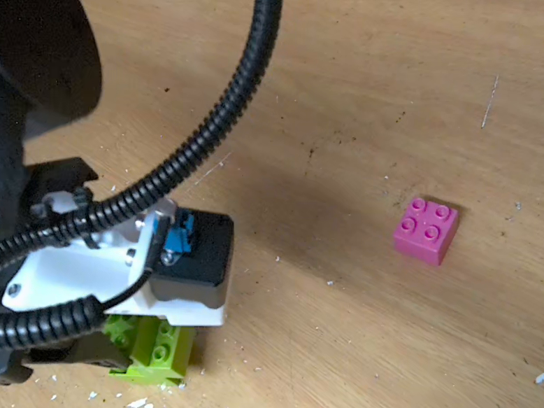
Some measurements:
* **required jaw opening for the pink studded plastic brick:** 3.2 cm
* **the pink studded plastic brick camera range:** 29.7 cm
